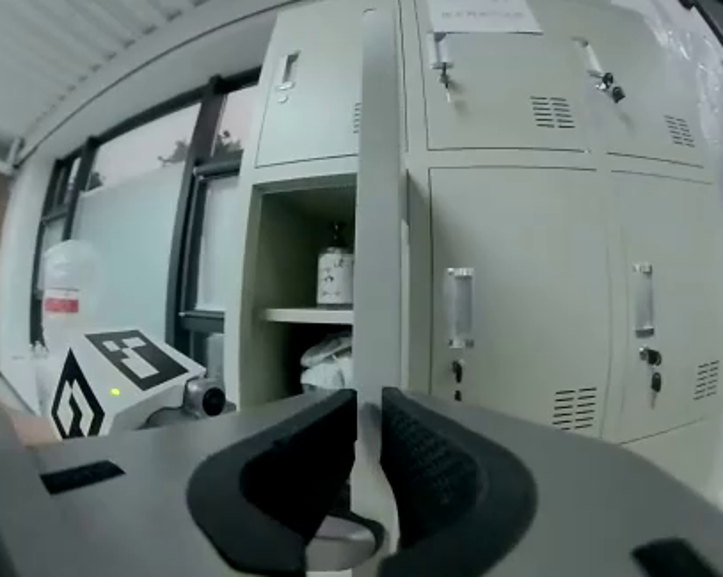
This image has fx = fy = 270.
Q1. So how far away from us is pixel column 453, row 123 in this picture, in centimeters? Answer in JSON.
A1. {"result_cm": 35.0}

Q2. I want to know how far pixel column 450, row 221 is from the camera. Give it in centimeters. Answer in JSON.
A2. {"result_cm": 34.7}

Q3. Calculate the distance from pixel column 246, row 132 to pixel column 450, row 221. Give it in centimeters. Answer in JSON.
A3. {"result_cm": 155.7}

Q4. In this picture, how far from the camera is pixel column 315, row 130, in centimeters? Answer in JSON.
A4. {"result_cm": 39.9}

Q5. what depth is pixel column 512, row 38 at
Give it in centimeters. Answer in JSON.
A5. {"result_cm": 32.7}

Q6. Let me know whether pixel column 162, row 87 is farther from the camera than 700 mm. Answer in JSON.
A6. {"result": true}

